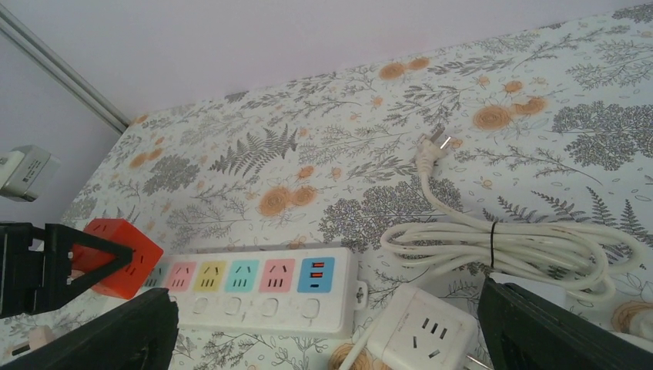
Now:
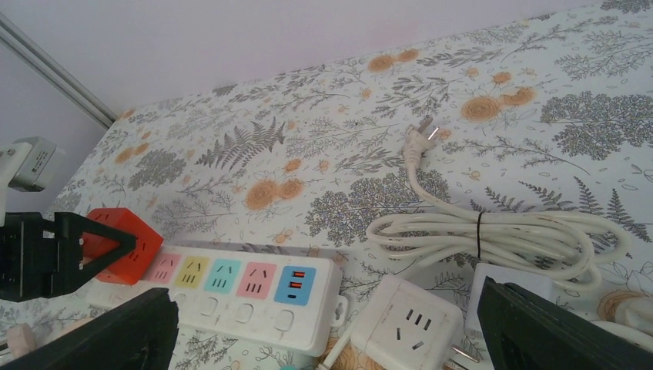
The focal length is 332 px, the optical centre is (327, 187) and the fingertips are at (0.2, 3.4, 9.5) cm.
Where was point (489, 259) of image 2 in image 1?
[502, 268]
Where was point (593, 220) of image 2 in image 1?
[606, 231]
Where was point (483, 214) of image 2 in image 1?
[497, 224]
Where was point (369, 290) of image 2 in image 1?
[383, 297]
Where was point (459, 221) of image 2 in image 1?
[472, 231]
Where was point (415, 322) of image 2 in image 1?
[431, 331]
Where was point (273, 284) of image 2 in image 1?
[295, 277]
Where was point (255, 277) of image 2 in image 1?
[275, 273]
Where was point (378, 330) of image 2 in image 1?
[394, 338]
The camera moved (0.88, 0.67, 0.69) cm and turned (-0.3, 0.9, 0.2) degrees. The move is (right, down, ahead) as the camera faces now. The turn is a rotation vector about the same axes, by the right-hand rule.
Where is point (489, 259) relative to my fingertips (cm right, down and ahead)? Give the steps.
In image 1: (502, 268)
Lens distortion: small
With the camera's turn undone = (502, 268) rotated by (0.3, -0.9, -0.2) degrees = (495, 265)
Parallax in x = 495 − 489 = 6 px, too small to triangulate
Depth ≈ 25.9 cm
Right of the camera = (x − centre x) × depth ÷ focal length = (489 − 327) × 25.9 ÷ 332 = 12.6 cm
Down from the camera = (y − centre y) × depth ÷ focal length = (259 − 187) × 25.9 ÷ 332 = 5.6 cm
From the fingertips = (right, down, depth) − fingertips = (12.6, 5.6, 25.9) − (0.2, 3.4, 9.5) = (12.4, 2.2, 16.4) cm
Would closing now pinch that exact spot? no
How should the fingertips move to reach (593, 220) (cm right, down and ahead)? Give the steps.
In image 1: (606, 231)
Lens distortion: small
With the camera's turn undone = (606, 231) rotated by (0.3, -0.9, -0.2) degrees = (597, 228)
Parallax in y = 228 − 220 = 8 px, too small to triangulate
Depth ≈ 23.1 cm
Right of the camera ≈ 18.7 cm
Down from the camera ≈ 2.3 cm
From the fingertips = (right, down, depth) − fingertips = (18.7, 2.3, 23.1) − (0.2, 3.4, 9.5) = (18.5, -1.1, 13.6) cm
Would closing now pinch that exact spot? no
